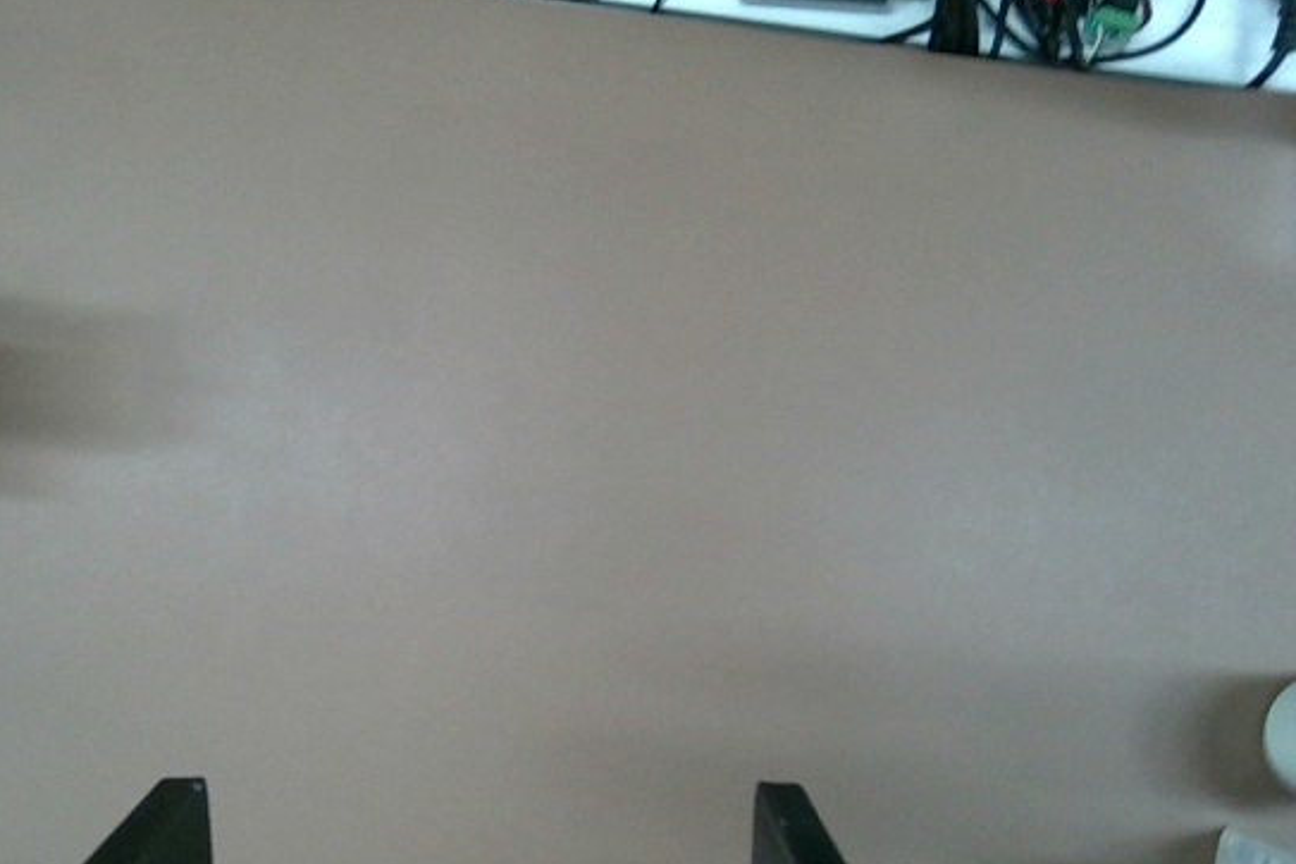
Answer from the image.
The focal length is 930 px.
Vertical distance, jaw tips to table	40 cm
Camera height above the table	56 cm
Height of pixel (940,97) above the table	0 cm
